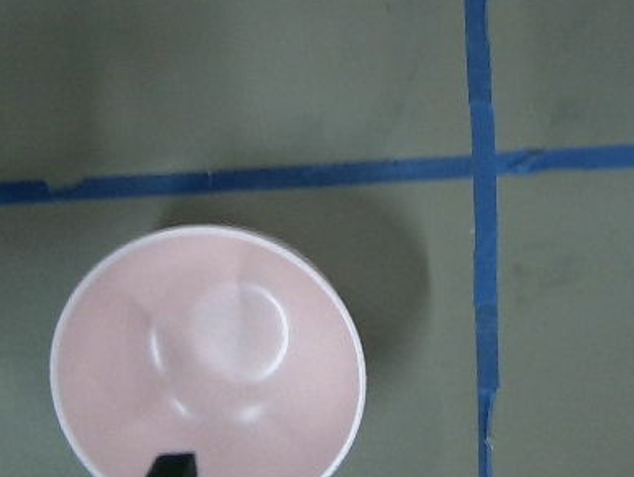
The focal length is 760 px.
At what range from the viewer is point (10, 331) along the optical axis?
0.353 m

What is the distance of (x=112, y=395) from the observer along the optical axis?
31.8 centimetres

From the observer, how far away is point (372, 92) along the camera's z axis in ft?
1.025

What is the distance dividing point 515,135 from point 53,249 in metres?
0.206

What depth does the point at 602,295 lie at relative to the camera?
0.325 m

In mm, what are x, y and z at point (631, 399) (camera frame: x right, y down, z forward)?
(140, 72, 335)

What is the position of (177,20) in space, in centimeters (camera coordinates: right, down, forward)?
(-5.7, -9.0, 31.2)

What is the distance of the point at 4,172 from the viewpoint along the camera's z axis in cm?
33.4

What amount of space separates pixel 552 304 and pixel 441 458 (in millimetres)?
88

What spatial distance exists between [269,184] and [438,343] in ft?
0.335

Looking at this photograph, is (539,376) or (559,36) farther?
(539,376)

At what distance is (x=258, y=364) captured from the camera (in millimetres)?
335

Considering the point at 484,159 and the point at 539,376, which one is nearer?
the point at 484,159

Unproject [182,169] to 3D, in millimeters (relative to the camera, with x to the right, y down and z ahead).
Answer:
(-57, -30, 328)

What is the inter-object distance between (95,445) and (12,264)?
92 millimetres

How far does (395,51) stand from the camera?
308 millimetres

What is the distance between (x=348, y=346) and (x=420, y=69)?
11.6 centimetres

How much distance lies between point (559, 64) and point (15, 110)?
8.98 inches

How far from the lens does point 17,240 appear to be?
34.2cm

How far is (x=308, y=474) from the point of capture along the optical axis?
0.305 meters
